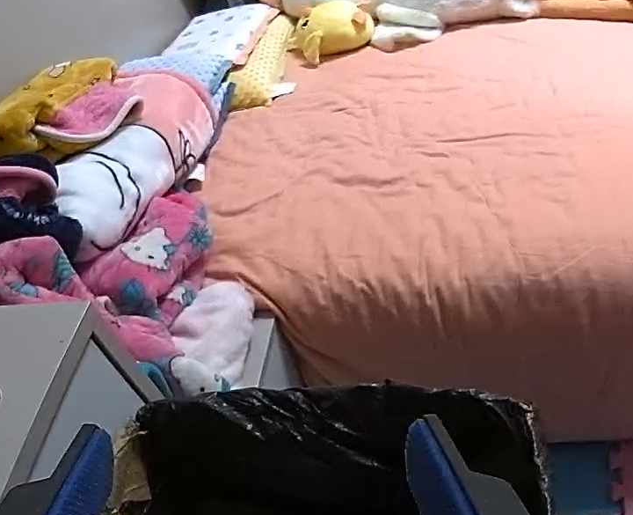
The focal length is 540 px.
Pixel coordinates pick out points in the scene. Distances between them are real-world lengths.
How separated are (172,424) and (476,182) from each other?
61.6 centimetres

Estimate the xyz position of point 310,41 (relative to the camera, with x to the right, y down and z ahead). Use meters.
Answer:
(-0.005, -0.537, 1.274)

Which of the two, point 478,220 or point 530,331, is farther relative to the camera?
point 478,220

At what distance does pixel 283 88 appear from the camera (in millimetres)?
1215

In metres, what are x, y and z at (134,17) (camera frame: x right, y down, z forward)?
(-0.480, -0.669, 1.321)

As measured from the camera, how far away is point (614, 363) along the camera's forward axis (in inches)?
27.64

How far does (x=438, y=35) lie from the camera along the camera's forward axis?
4.121 feet

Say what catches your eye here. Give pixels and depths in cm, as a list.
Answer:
- orange sheet (568,195): 75.8 cm
- black bag (331,415): 38.2 cm

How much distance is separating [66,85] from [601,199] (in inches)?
34.95

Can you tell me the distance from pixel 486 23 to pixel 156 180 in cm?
95.5

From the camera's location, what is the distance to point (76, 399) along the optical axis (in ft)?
1.161

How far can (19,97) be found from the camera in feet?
2.554

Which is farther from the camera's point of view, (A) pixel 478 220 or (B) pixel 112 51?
(B) pixel 112 51

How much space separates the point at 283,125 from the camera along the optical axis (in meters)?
1.086

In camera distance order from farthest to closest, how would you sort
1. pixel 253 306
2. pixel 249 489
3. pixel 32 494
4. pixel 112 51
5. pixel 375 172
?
pixel 112 51
pixel 375 172
pixel 253 306
pixel 249 489
pixel 32 494

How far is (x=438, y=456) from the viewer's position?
0.345 feet

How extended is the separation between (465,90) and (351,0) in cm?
49.9

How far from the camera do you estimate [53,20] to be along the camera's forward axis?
0.999 metres
